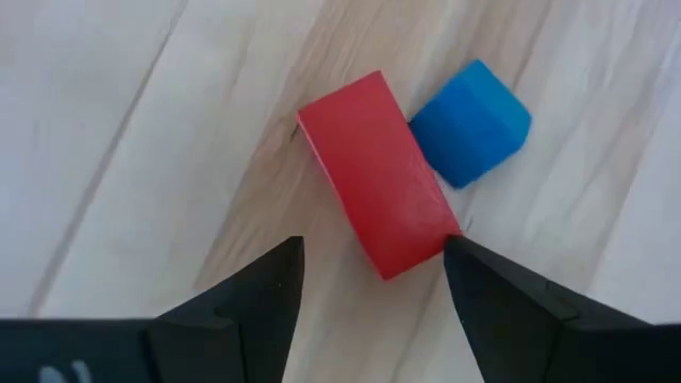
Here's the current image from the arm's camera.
What distance is the point at (485, 329) from the camera at? (in centimeters) Digits only. 8.2
Distance from camera to the point at (443, 289): does it exceed 30 centimetres? no
How far from the point at (483, 180) is the point at (333, 69)? (in centimeters) Digits only. 6.6
How far is the point at (208, 256) from where the picture was taken? (in centimeters) Digits only. 11.7
Estimate the distance from the camera to the point at (451, 131). (in centimeters) Digits only. 11.1
the depth at the point at (577, 281)? (in centimeters) Digits only. 12.2
